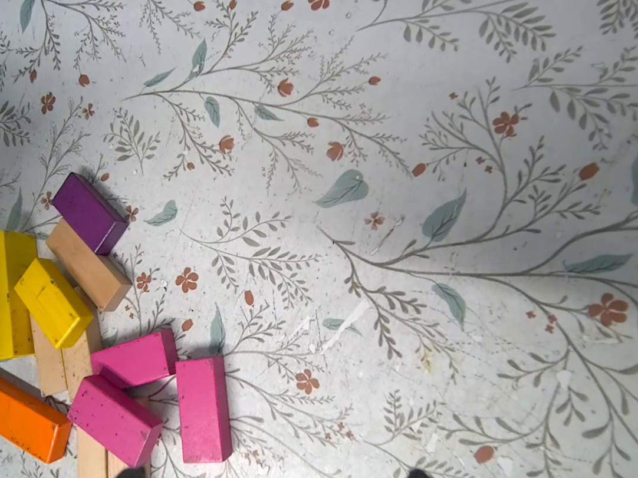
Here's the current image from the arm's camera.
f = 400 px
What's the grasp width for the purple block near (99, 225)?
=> about 33 millimeters
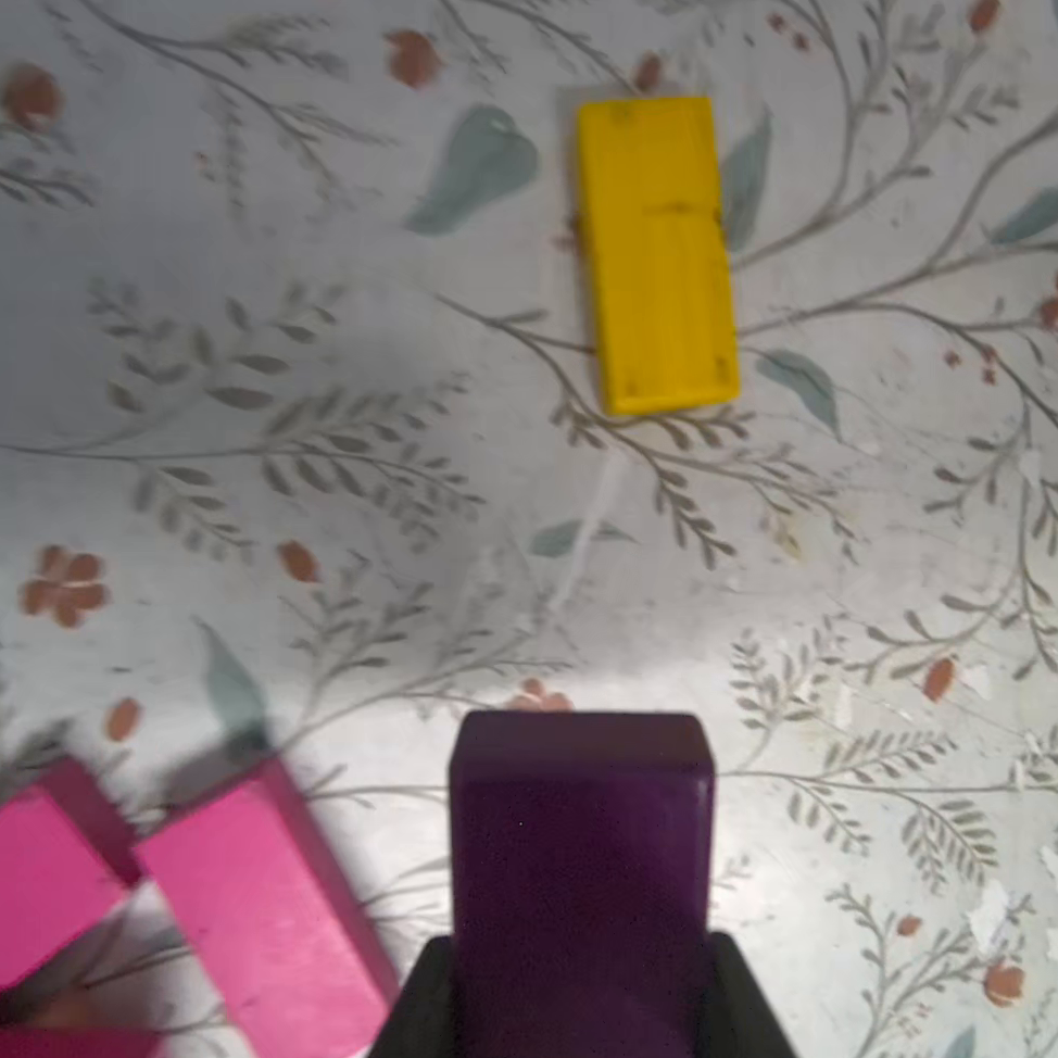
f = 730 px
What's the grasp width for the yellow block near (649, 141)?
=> about 29 millimeters
